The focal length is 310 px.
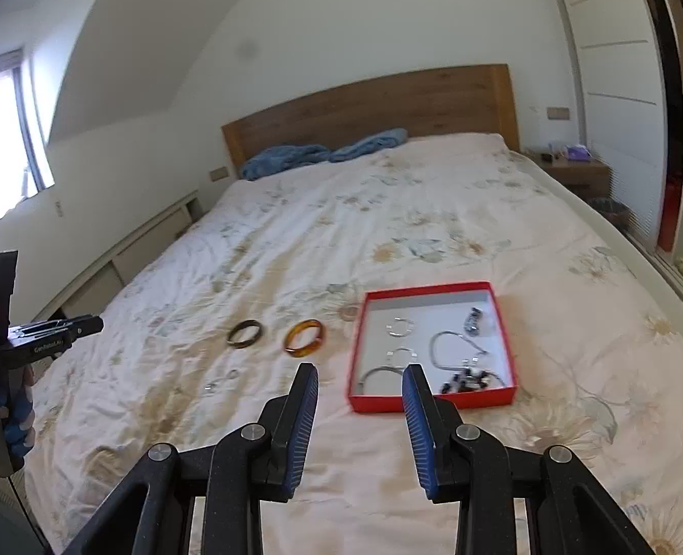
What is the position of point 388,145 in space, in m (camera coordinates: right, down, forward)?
(0.223, -0.655, 1.454)

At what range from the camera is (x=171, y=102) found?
6.160 ft

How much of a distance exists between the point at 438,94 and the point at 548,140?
0.781 metres

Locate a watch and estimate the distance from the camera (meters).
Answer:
(473, 321), 0.451 meters

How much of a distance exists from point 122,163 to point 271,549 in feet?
7.077

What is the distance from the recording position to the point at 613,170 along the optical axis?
118.4 cm

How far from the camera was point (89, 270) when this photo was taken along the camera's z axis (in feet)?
4.436

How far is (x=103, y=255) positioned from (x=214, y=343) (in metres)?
1.472

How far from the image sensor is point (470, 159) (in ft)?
4.073

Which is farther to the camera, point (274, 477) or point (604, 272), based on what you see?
point (604, 272)

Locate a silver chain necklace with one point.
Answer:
(447,350)

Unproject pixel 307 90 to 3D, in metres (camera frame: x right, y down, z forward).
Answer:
(-0.231, -1.181, 1.733)

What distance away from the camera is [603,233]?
2.045 feet

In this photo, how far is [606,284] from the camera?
1.283 feet

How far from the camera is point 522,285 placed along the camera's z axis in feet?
1.533

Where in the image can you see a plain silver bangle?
(378, 379)

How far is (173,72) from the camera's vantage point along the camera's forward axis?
5.502 feet

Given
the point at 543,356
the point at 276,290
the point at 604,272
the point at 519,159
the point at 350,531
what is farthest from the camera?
the point at 519,159

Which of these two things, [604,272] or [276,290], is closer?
[604,272]

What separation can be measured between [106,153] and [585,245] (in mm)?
2292
